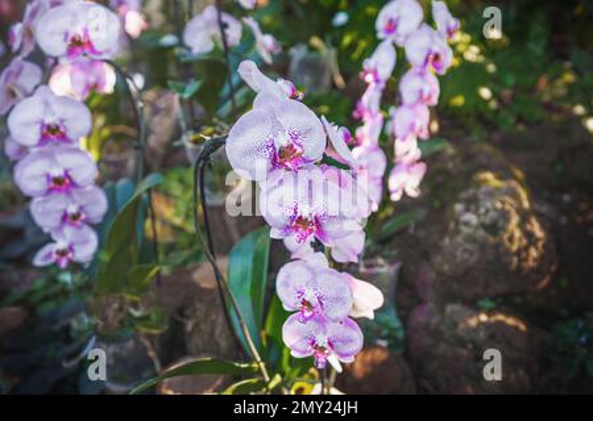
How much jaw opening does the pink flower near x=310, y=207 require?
About 8.8 cm.
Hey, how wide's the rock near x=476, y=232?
About 23.2 cm.
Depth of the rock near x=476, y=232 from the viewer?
About 134.3 cm.
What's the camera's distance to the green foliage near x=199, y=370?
About 100.1 cm.
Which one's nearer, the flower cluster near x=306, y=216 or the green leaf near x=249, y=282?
The flower cluster.
